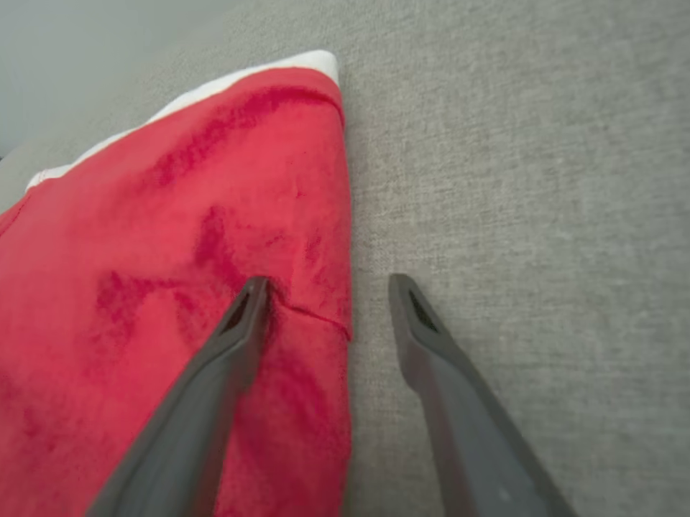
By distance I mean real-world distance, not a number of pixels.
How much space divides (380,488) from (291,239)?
68 mm

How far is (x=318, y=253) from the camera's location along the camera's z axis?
102 mm

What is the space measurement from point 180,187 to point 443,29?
0.365 feet

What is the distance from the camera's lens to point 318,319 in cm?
9.8

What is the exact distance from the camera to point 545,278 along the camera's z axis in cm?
8.8

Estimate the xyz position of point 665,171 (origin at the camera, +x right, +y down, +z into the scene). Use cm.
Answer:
(7.5, -2.0, 8.7)

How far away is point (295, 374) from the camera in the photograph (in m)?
0.094

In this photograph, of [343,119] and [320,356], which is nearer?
[320,356]

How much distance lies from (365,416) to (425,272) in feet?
0.137

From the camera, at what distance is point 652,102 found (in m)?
0.093

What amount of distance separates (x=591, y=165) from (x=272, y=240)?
86mm

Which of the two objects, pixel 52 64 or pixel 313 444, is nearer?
pixel 313 444

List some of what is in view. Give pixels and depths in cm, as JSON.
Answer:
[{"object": "red cloth", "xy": [142, 287], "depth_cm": 10.7}]

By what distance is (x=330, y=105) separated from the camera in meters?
0.119

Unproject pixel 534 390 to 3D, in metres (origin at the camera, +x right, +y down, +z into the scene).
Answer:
(0.042, 0.029, 0.081)

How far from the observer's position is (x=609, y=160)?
9.2 centimetres

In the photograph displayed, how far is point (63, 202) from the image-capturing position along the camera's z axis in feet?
0.415
